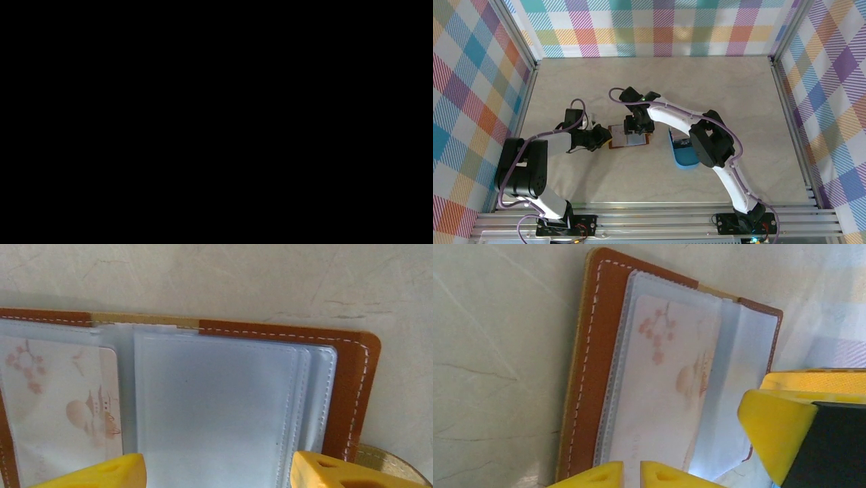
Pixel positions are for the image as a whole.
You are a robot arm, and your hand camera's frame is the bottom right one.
How far laterally do the gripper fingers have to travel to be aligned with the matt printed card at <665, 377>, in cm? Answer in JSON. Use signs: + is right.
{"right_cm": 1.3}
Tell me which way, left or right, the TCP should go for the card holder at <589, 377>. Answer in JSON.
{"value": "left"}
How far forward must the end effector still travel before its fingertips draw level with the matt printed card at <665, 377>, in cm? Answer in JSON.
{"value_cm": 3.3}
